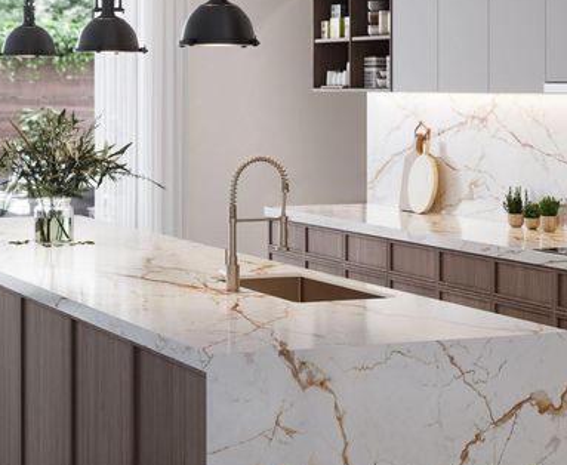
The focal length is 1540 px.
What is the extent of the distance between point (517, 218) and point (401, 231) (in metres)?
0.57

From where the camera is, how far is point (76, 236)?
22.8 ft

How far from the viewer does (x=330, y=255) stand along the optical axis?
821 centimetres

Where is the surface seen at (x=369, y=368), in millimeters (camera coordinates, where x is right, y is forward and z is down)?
(230, 4119, 363)

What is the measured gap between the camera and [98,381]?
4.87 m

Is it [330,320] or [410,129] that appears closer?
[330,320]

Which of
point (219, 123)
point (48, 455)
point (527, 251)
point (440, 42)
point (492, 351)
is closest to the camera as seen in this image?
point (492, 351)

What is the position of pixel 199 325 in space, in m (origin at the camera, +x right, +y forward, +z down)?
(-0.24, 4.40, 0.26)

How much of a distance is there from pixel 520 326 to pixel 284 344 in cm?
74

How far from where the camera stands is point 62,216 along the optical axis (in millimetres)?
6570

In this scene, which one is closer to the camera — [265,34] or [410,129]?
[410,129]

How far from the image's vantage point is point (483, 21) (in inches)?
291

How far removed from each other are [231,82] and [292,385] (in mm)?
6885

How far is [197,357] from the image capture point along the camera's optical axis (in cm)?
400

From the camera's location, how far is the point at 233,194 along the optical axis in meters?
5.10

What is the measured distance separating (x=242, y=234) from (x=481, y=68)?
3.68m

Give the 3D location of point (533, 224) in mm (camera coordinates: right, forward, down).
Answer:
(1203, 7370, -40)

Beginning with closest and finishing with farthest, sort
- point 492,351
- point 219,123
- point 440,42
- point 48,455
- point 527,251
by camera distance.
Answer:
point 492,351, point 48,455, point 527,251, point 440,42, point 219,123

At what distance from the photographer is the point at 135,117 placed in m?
10.7

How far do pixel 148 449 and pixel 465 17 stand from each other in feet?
12.3

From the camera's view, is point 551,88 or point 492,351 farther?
point 551,88

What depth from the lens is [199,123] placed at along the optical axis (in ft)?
35.3

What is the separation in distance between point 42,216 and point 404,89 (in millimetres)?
2399
